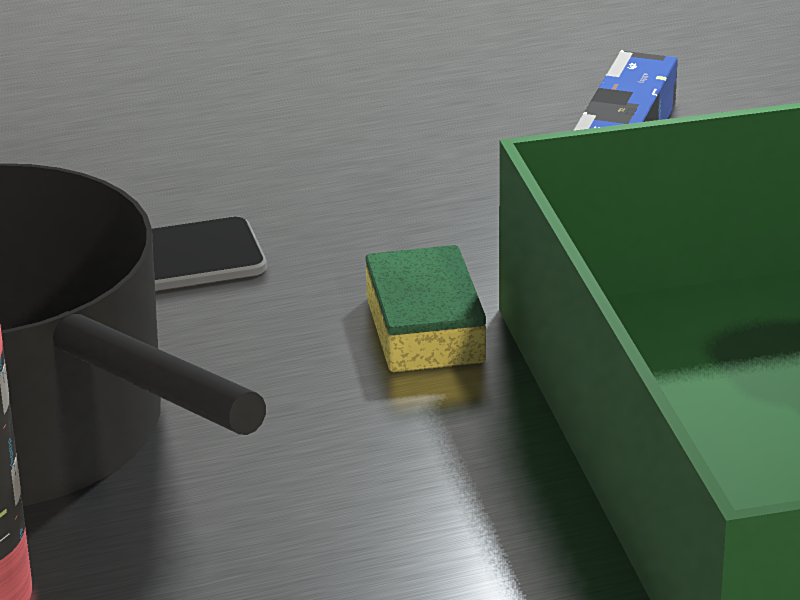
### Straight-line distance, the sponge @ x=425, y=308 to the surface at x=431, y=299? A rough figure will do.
1 cm

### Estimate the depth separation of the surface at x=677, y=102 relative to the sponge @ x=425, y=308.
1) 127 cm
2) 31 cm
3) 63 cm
2)

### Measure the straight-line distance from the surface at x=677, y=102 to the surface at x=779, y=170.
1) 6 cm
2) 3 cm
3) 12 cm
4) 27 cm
4)

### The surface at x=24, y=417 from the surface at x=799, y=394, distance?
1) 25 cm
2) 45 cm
2)

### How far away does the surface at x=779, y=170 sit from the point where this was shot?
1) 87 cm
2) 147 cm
2)

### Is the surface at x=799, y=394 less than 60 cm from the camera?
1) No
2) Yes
1)

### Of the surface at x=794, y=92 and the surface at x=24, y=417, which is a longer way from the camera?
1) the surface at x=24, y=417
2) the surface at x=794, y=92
2)

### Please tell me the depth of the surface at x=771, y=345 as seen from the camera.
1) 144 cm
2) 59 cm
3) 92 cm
1)

